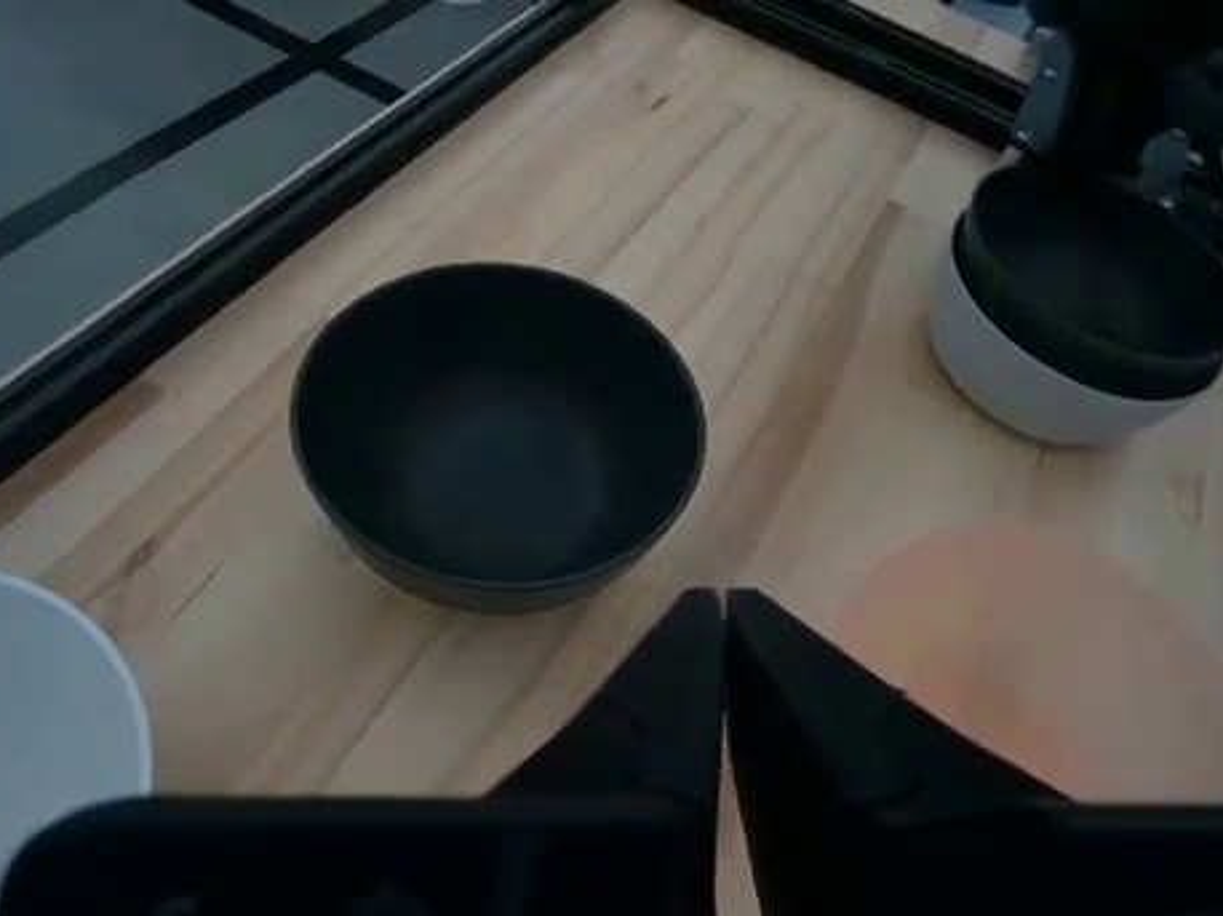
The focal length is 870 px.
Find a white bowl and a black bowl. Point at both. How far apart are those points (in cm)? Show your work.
White bowl: pixel (1069, 415), depth ≈ 44.3 cm
Black bowl: pixel (500, 412), depth ≈ 37.8 cm
Gap in the image plane ≈ 28.0 cm
Depth gap = 44.3 − 37.8 = 6.5 cm
Total distance = √(gap in the image plane² + depth gap²) = √(28.0² + 6.5²) = 28.7 cm
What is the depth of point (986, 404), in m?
0.465
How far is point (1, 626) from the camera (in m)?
0.253
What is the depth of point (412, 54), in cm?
218.8
